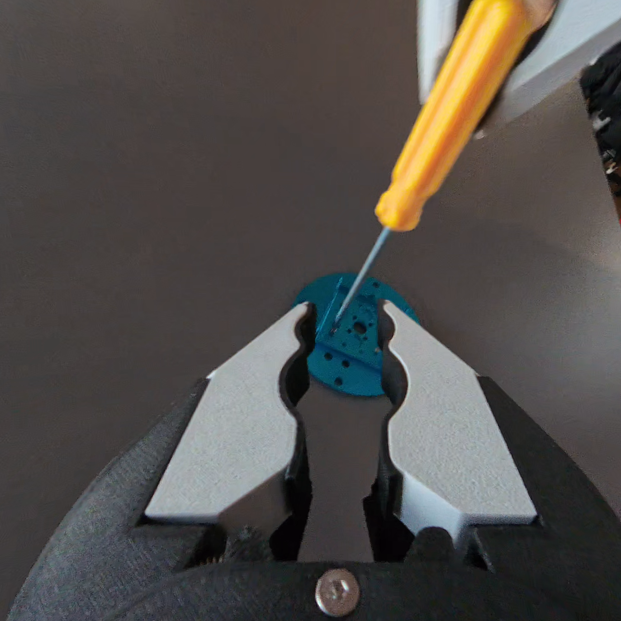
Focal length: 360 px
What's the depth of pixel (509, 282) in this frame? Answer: 252 mm.
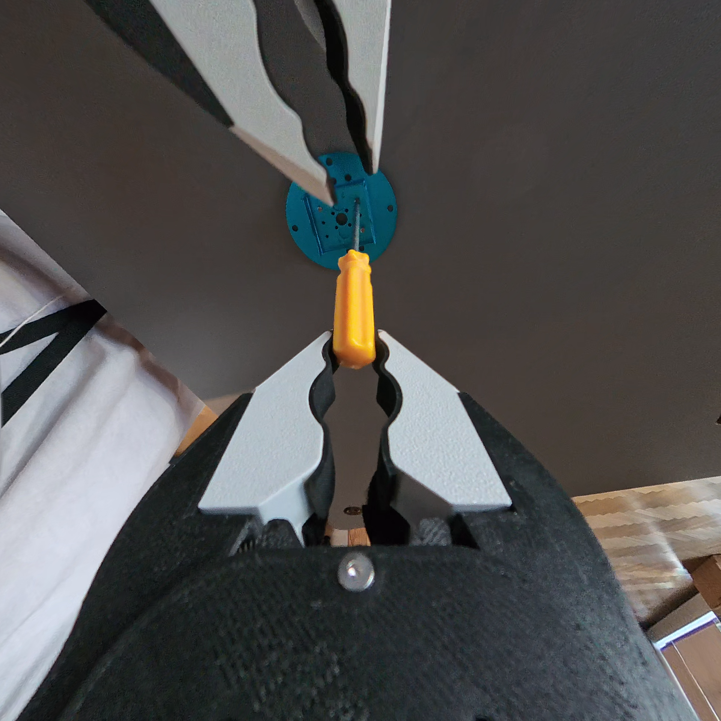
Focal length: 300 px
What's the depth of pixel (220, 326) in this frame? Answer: 282 mm.
